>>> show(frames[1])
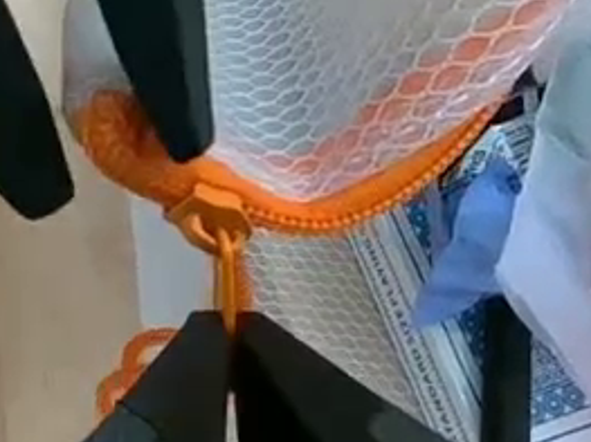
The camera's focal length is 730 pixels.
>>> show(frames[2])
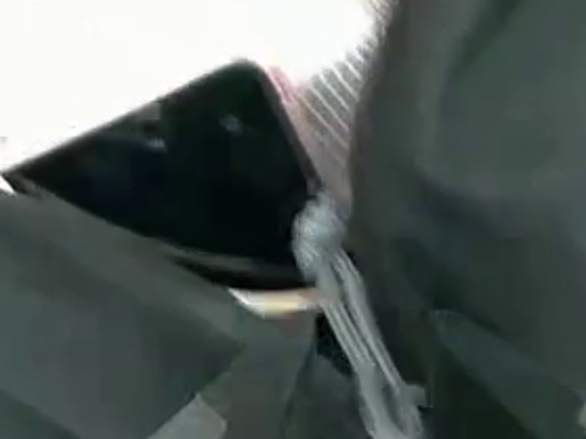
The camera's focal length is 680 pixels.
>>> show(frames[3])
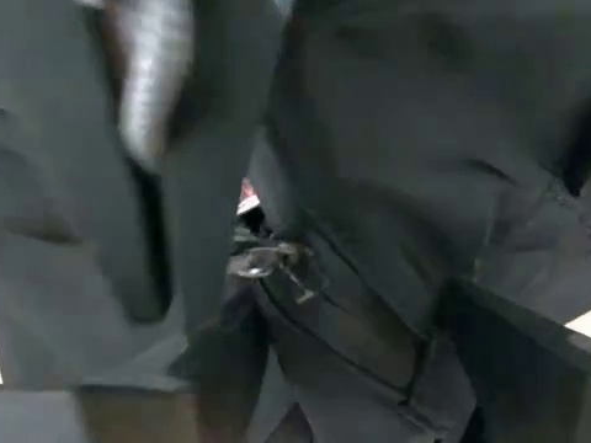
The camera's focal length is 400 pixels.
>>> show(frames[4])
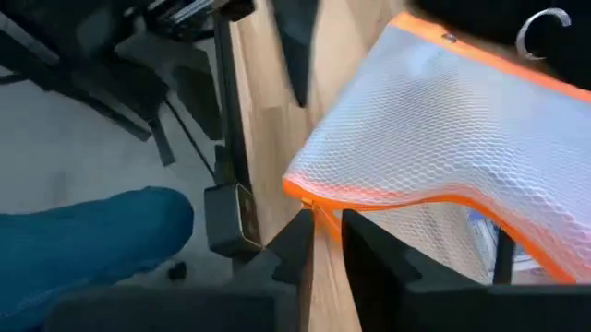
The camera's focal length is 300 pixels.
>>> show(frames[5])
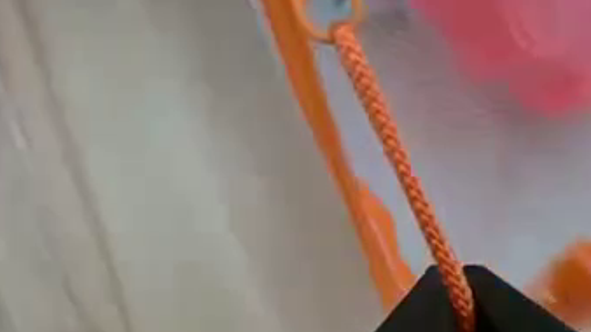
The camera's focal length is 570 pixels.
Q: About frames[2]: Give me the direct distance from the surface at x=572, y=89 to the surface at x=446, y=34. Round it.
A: 1 in.
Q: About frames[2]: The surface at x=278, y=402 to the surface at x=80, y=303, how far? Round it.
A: 3 in.
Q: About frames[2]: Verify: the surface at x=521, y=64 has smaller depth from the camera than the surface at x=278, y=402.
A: No.
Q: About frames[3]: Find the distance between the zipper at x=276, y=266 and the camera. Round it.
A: 4 in.
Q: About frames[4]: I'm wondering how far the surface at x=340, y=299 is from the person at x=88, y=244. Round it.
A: 21 in.
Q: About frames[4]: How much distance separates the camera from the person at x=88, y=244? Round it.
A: 22 in.
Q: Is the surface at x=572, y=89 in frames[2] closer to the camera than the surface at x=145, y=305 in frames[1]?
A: Yes.
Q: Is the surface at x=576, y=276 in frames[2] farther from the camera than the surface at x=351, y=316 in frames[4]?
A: No.
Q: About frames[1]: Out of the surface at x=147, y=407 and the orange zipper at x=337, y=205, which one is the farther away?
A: The orange zipper at x=337, y=205.
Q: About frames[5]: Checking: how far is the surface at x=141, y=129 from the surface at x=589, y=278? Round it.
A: 6 in.
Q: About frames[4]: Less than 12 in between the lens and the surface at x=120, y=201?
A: No.
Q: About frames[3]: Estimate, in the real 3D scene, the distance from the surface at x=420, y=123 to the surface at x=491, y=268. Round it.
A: 2 in.
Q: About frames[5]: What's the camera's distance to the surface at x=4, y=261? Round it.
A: 7 in.
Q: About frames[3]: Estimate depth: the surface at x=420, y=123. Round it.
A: 4 in.
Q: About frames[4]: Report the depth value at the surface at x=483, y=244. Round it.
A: 9 in.
